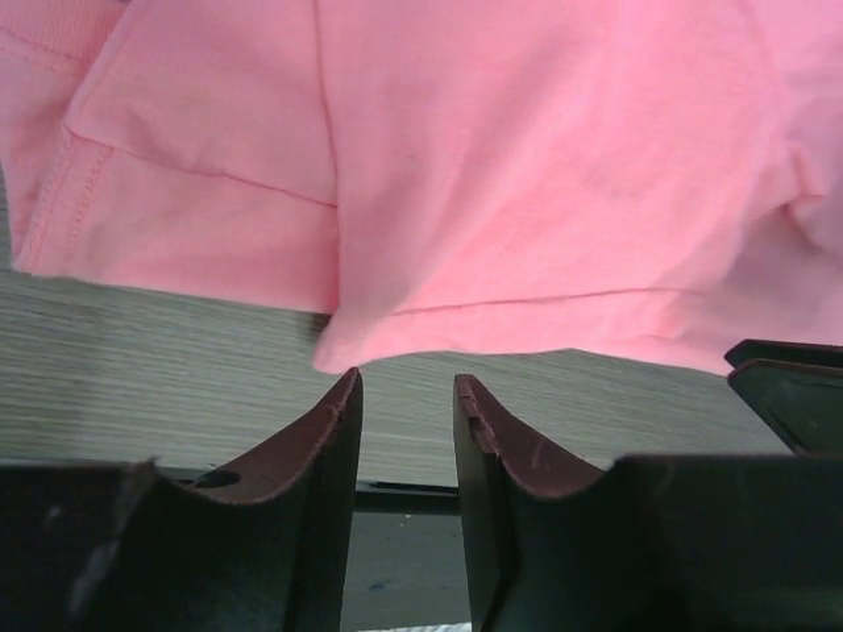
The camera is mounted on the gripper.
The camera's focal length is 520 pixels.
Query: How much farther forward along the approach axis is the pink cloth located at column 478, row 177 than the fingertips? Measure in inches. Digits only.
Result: 2
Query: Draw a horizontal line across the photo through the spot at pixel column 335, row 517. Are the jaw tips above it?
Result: yes
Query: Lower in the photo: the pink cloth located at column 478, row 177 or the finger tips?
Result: the finger tips
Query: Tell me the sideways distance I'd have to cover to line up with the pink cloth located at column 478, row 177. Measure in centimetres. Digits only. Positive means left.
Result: -2
